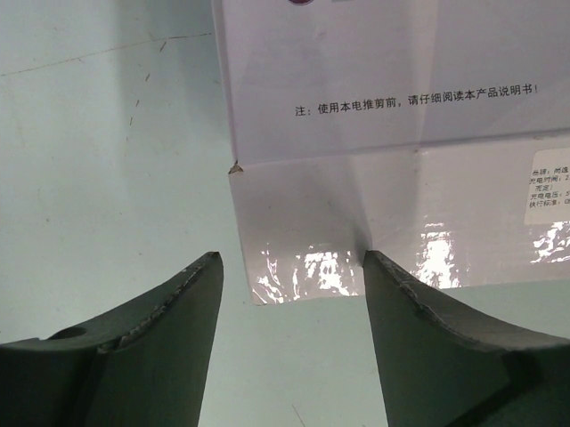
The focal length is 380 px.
Q: Is the box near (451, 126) on the gripper's line, within 4 cm? Yes or no?
A: No
Q: Tool tip moves 6 cm along its heading. Still short of the box afterwards? Yes or no?
A: No
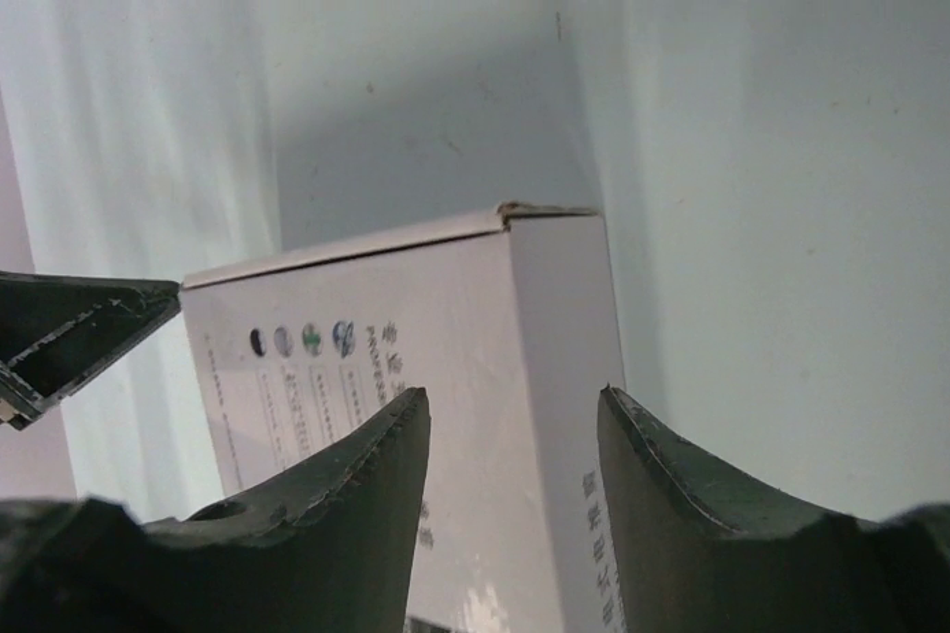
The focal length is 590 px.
Q: Is the box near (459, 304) on the gripper's line, within 4 cm? Yes or no?
A: Yes
Q: Tool tip moves 9.4 cm along its heading. Still short of the box afterwards? Yes or no?
A: No
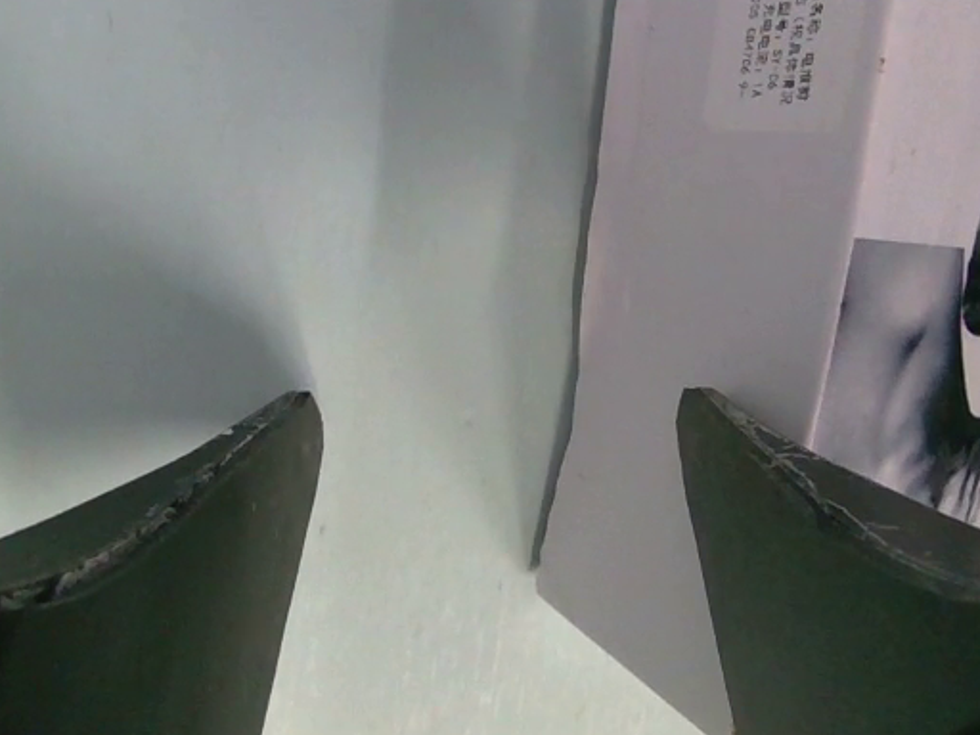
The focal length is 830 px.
Q: Is the box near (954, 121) on the gripper's line, within 5 cm? Yes or no?
A: No
Q: Tool tip moves 4.1 cm along its heading. Still short of the box afterwards? Yes or no?
A: No
